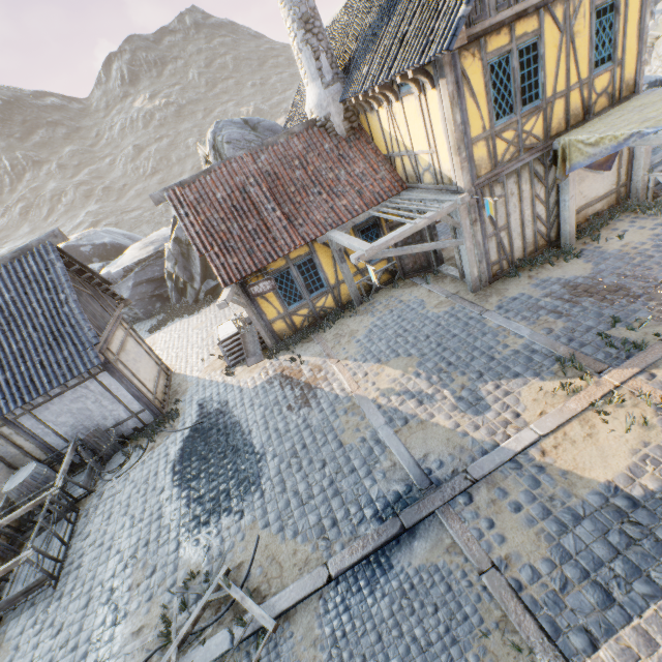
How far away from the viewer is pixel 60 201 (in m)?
58.1

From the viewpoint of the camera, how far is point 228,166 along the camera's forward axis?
10.7 metres

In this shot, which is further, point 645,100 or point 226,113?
point 226,113

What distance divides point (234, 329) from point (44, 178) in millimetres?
80902

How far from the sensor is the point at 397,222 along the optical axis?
428 inches

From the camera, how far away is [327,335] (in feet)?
36.6

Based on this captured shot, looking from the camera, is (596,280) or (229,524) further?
(596,280)

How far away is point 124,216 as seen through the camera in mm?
48469

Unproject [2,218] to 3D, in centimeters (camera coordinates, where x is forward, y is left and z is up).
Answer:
(5978, 5931, 2027)

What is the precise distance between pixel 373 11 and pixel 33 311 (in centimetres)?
1294

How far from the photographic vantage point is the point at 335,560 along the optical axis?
5504 mm

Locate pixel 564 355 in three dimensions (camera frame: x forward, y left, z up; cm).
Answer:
(697, -491, -51)

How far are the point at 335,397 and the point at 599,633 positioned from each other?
19.4 ft

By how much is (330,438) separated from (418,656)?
395 cm

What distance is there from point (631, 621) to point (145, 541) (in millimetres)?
8500

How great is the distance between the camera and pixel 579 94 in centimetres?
833

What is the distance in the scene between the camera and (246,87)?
257 feet

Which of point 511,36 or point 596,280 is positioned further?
point 596,280

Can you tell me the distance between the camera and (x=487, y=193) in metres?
8.61

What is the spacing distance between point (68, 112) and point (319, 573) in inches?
4448

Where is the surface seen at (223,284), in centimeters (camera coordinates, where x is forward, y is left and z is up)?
(982, 318, 137)

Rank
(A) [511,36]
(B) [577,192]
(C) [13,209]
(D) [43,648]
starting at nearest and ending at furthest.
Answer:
(D) [43,648]
(A) [511,36]
(B) [577,192]
(C) [13,209]

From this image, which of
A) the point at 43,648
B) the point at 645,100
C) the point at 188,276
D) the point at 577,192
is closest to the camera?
the point at 43,648
